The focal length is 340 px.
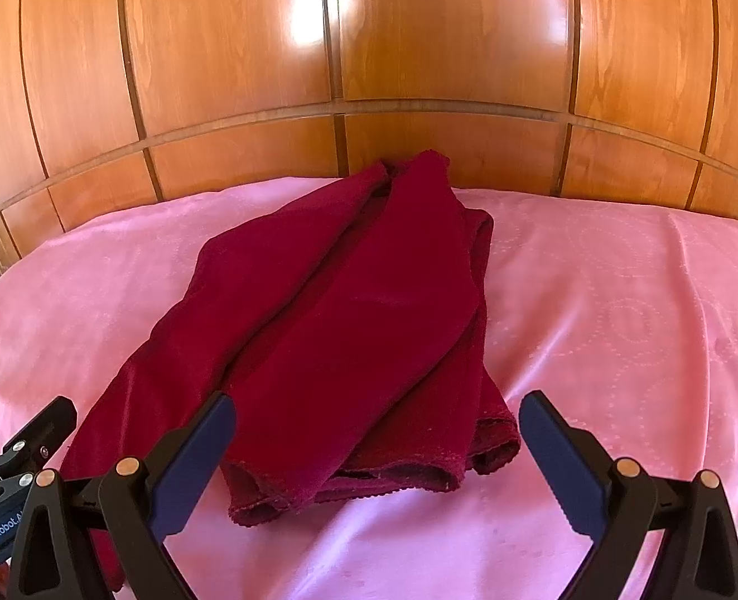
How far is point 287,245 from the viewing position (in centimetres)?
35.9

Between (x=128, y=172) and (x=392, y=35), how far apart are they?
0.534m

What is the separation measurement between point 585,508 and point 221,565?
0.712 ft

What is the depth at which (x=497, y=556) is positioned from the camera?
0.506 feet

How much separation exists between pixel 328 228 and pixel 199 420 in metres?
0.306

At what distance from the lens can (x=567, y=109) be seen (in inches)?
15.96

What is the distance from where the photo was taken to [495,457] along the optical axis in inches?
6.73

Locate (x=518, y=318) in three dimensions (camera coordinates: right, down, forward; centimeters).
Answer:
(13.7, 1.7, 29.4)

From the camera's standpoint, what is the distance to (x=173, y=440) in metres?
0.077

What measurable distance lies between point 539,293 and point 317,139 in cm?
39.0

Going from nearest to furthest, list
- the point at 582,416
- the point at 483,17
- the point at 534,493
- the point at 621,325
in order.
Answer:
the point at 534,493 → the point at 582,416 → the point at 621,325 → the point at 483,17

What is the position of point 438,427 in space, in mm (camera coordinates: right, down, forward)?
(35, 64, 162)

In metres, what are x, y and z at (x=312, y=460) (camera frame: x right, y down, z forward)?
(-0.028, 0.078, 0.153)

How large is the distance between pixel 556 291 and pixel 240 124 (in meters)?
0.505

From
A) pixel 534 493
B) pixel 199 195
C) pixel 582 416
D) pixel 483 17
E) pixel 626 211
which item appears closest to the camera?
pixel 534 493

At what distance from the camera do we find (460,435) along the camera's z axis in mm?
154

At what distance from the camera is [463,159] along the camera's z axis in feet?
1.613

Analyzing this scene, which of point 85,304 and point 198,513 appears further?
point 85,304

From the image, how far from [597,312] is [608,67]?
39.9cm

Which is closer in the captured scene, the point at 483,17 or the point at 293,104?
the point at 483,17

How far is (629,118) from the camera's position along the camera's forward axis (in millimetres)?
385

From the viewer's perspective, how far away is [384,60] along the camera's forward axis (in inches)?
15.62

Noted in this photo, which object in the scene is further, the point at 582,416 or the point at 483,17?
the point at 483,17
